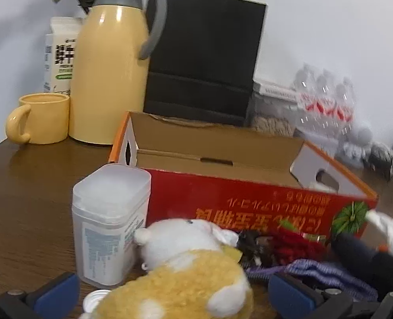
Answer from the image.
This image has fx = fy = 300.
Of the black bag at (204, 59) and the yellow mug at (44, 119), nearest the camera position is the yellow mug.
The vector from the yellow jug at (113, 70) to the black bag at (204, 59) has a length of 22 cm.
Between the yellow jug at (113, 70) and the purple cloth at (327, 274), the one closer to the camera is the purple cloth.
